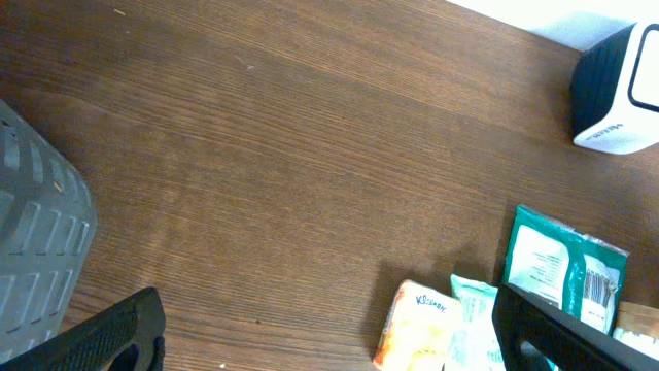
Q: fingertip offset to the light green packet @ (475, 350) in gripper frame? Right: 12.6 cm, down: 18.3 cm, forward: 12.6 cm.
How far does the hand need to go straight ahead to be even with the grey basket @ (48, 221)? 8.7 cm.
How far should you strafe to line up with the pale green pack @ (563, 264)? Right: 24.1 cm.
distance left right from fingers to the grey basket? Left: 15.8 cm.
What's the horizontal offset of the barcode @ (598, 283) from the tool tip in this view? Right: 27.8 cm.
How far is the barcode @ (598, 283) beyond where the jaws currently end, along the gripper axis? 19.3 cm.
How far forward, along the gripper's axis, is the pale green pack @ (563, 264) from the tips of the jaws? 20.2 cm.
